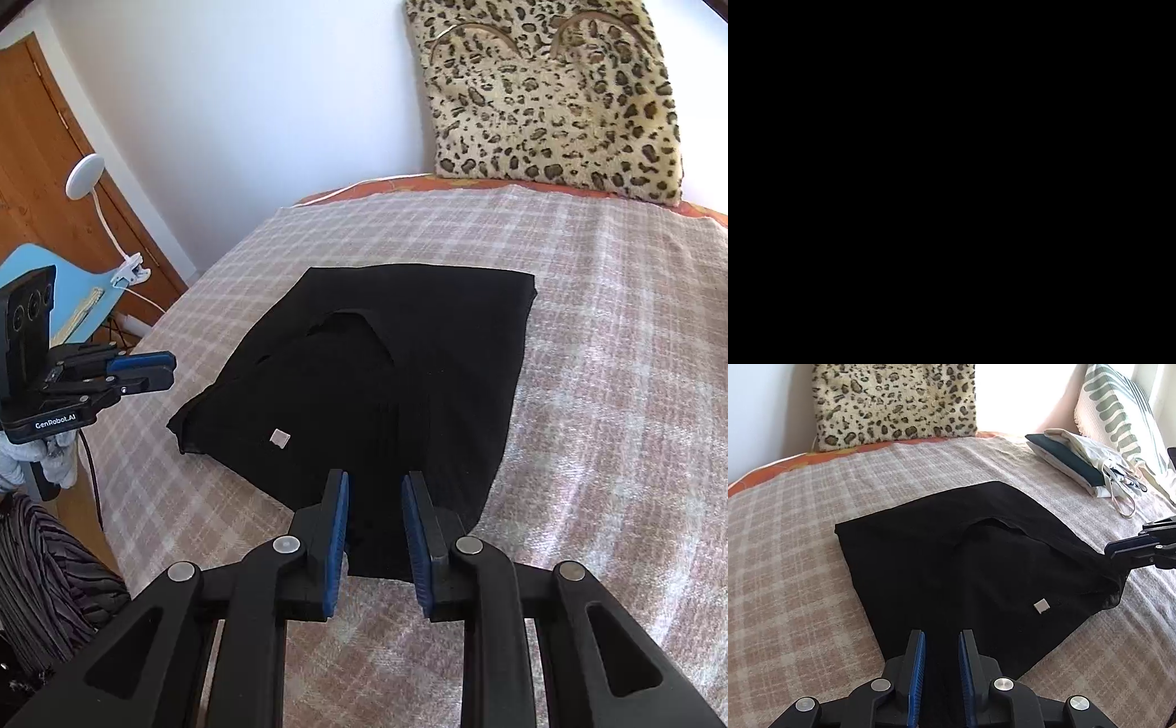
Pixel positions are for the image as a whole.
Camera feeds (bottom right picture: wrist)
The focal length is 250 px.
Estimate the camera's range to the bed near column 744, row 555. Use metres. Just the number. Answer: 0.208
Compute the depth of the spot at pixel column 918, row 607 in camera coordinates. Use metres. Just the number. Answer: 0.183
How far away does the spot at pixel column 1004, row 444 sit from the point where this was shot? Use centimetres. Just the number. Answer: 51.4
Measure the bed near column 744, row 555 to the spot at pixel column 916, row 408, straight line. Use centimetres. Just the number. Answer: 42.9
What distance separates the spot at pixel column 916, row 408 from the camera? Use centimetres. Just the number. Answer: 47.0
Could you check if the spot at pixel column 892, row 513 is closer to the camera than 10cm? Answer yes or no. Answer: No
